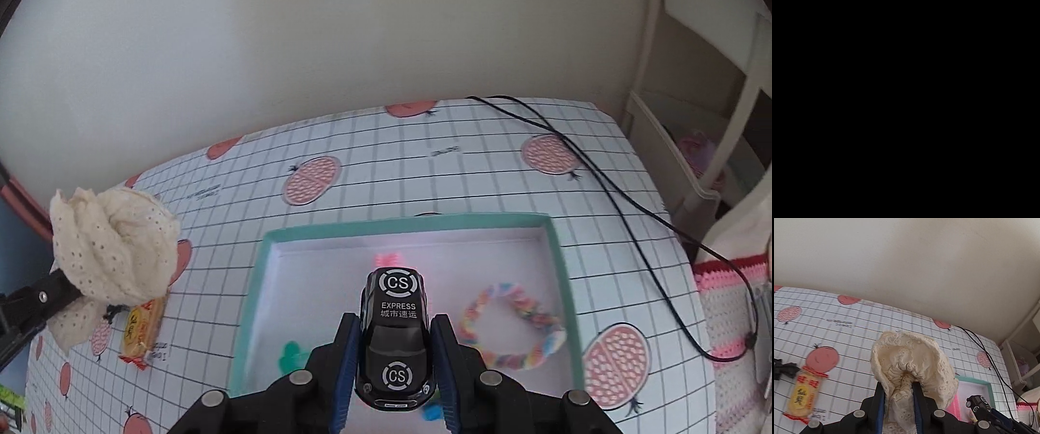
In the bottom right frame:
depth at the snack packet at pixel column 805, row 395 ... 170mm
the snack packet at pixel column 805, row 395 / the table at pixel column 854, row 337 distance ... 170mm
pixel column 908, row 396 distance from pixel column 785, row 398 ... 234mm
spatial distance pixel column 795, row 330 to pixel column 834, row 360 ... 134mm
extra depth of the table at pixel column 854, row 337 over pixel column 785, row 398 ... 148mm
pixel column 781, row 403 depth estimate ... 158mm
